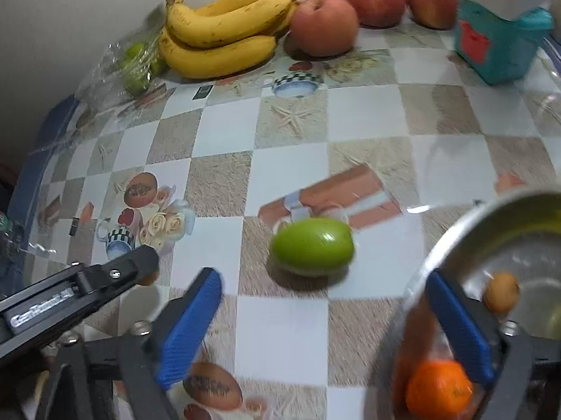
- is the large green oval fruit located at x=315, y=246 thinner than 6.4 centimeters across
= Yep
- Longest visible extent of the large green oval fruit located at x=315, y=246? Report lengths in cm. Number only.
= 5.1
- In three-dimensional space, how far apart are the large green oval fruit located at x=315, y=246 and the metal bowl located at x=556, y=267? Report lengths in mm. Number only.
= 182
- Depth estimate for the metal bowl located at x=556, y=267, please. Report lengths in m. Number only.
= 0.149
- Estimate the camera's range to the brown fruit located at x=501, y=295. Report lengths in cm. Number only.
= 13.6
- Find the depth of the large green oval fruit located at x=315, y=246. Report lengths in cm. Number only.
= 15.9
